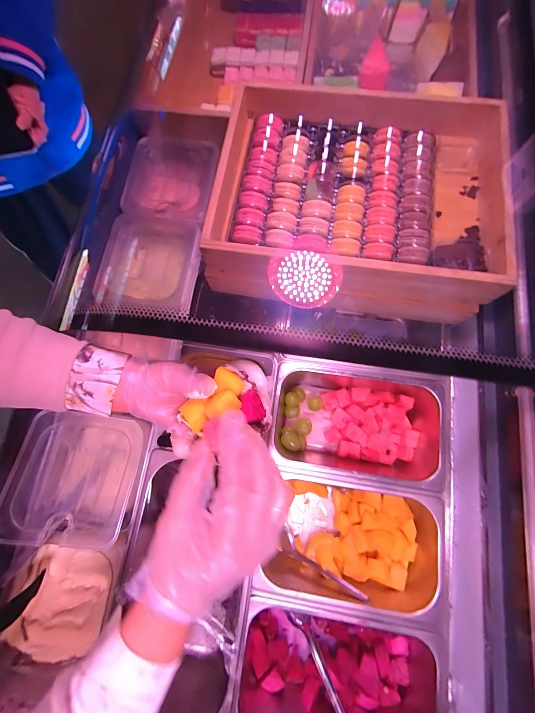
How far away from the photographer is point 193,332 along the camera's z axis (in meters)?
0.315

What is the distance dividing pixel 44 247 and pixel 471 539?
1276 mm

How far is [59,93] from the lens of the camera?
62.9 centimetres

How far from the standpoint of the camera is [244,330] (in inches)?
12.37

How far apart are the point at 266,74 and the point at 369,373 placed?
0.607m

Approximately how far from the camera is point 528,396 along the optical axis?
0.322 m

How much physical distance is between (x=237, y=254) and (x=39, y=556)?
0.537 meters

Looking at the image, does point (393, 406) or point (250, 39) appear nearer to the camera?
point (393, 406)

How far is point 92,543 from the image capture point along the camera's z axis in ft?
1.311

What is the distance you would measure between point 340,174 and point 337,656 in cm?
70.2

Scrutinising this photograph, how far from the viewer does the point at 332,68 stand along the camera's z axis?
0.602 metres

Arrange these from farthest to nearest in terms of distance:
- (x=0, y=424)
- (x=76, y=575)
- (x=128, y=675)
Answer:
(x=0, y=424)
(x=76, y=575)
(x=128, y=675)

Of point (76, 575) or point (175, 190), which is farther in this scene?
point (175, 190)

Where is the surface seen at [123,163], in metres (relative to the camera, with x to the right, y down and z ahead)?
(-0.320, -0.430, 0.633)

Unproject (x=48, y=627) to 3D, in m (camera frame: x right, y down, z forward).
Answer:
(-0.324, 0.400, 0.421)

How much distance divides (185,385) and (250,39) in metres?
0.738

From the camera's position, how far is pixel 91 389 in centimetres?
32.7

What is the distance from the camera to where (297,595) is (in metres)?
0.383

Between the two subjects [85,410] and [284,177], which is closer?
[85,410]

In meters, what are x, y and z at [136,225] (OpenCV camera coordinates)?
(-0.237, -0.238, 0.517)

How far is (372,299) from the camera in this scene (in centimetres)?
42.4

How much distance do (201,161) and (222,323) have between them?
0.447m

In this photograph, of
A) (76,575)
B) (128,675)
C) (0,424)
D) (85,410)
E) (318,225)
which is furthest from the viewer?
(0,424)
